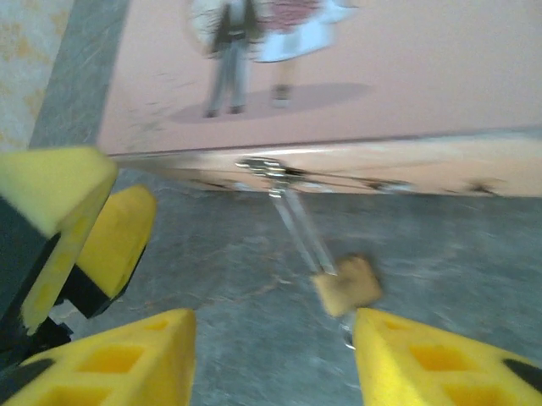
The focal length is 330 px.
Do we move right or left to line up with the pink tin at pixel (381, 85)?
Right
How distant is the point at pixel (345, 331) from the gripper fingertips?
10.9 cm
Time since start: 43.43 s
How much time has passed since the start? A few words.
43.43 s
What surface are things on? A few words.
A mottled grey surface
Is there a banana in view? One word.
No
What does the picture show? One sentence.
Yellow gripper fingers are near a pink box with printed figures and a metal clasp, with a small tan piece hanging by it, over a grey surface.
